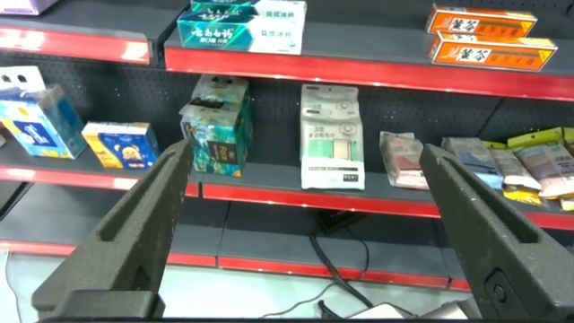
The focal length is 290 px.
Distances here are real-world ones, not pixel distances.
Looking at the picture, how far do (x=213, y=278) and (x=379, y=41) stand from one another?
3.139ft

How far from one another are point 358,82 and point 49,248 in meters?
1.161

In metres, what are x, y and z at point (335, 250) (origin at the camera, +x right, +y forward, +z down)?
(0.180, 1.099, 0.310)

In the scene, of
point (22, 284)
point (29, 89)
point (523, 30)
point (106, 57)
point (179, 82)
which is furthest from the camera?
point (22, 284)

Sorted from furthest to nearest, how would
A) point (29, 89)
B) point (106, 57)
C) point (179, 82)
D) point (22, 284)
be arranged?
point (22, 284), point (179, 82), point (29, 89), point (106, 57)

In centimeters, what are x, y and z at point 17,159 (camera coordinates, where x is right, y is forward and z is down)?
(-73.9, 79.6, -2.4)

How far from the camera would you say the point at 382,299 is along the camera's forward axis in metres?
1.107

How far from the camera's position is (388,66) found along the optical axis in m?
0.507

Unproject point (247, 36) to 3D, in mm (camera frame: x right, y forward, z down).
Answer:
(-68, 486, -219)

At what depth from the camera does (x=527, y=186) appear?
847mm

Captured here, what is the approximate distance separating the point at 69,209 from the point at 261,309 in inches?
32.38

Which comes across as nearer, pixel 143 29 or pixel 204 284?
pixel 143 29

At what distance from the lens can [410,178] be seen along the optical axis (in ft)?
2.698

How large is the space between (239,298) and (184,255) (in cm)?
25.4

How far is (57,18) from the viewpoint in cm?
51.5

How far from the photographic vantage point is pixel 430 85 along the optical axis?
20.40 inches

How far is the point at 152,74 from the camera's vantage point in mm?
861

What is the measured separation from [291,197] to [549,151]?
31.42 inches

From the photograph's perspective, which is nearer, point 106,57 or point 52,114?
point 106,57

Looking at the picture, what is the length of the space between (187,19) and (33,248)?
104.2 cm

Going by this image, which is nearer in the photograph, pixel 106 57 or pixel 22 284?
pixel 106 57

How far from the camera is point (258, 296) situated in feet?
3.524

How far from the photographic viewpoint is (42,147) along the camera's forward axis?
0.779 metres
